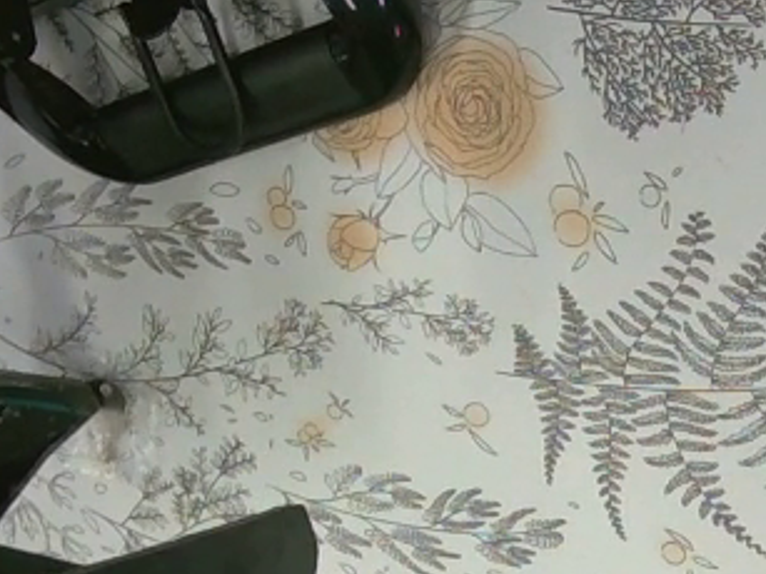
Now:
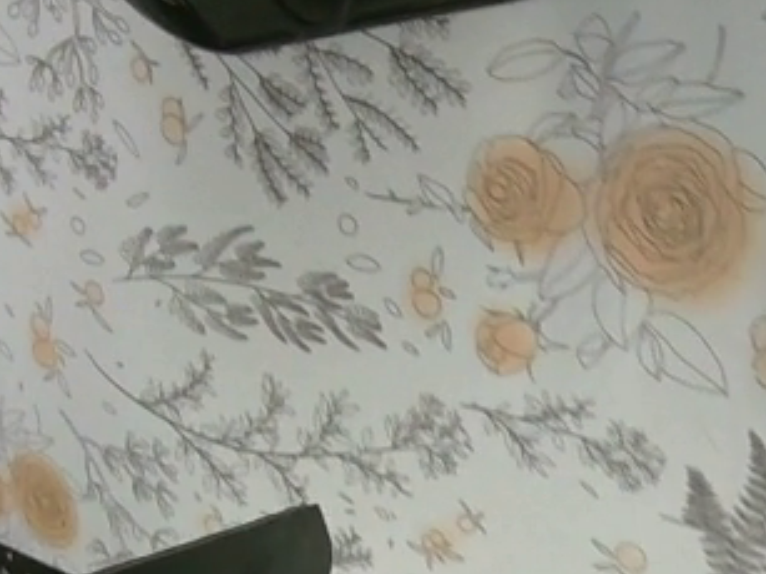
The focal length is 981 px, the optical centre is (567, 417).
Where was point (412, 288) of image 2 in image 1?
[269, 205]
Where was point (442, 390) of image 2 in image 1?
[303, 293]
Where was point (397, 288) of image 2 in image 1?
[256, 207]
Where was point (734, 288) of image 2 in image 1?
[532, 164]
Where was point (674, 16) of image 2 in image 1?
out of view
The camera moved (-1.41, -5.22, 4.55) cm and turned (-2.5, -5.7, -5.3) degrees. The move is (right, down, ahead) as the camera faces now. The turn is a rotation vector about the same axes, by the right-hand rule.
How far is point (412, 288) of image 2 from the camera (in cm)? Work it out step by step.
Same point in image 1: (269, 205)
Lens distortion: small
Corrected for the turn = (269, 205) rotated by (2.5, 5.7, 5.3) degrees = (392, 143)
Shift in y = 143 - 288 = -145 px
Pixels from centre = 143 - 417 = -274 px
Depth = (focal length · move down - pixels from centre · move ahead) / shift = (981 · (-5.22) - (-274) · 4.55) / (-145) = (-5120.82 - (-1246.7)) / (-145) = -3874.12 / (-145) = 26.7 cm
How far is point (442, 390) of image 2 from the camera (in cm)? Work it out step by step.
Same point in image 1: (303, 293)
Lens distortion: small
Corrected for the turn = (303, 293) rotated by (2.5, 5.7, 5.3) degrees = (418, 233)
Shift in y = 233 - 390 = -157 px
Pixels from centre = 233 - 417 = -184 px
Depth = (focal length · move down - pixels from centre · move ahead) / shift = (981 · (-5.22) - (-184) · 4.55) / (-157) = (-5120.82 - (-837.2)) / (-157) = -4283.62 / (-157) = 27.3 cm
